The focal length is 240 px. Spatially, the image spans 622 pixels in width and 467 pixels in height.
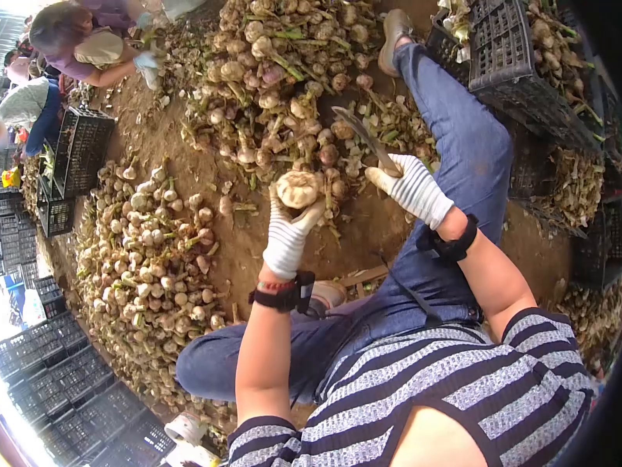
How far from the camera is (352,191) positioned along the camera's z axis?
0.639 meters

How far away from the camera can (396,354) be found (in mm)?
258

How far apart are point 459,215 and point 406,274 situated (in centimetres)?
16.2

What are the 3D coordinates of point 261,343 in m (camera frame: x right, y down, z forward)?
(-0.068, 0.161, 0.317)

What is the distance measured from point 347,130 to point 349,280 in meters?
0.407

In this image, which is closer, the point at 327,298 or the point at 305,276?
the point at 305,276

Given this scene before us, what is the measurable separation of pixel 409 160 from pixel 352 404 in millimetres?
311

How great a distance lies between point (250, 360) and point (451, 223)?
341 millimetres

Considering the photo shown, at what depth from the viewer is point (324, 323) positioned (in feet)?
1.507

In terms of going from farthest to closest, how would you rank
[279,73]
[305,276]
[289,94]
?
[289,94] > [279,73] > [305,276]

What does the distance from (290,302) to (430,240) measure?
237mm

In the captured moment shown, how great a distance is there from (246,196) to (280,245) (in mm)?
423

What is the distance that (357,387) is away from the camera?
0.750 feet

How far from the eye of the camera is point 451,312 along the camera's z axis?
0.321 m

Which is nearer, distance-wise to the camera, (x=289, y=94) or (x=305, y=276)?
(x=305, y=276)

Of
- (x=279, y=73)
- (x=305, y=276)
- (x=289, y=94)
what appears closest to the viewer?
(x=305, y=276)

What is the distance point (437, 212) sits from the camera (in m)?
0.284

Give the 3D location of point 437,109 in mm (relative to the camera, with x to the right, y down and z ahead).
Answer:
(269, -247, 392)

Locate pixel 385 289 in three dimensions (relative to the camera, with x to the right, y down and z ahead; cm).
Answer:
(14.3, 10.5, 43.1)

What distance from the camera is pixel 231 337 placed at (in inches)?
17.19

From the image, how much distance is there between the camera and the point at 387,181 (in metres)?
0.306

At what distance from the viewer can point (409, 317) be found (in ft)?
1.122
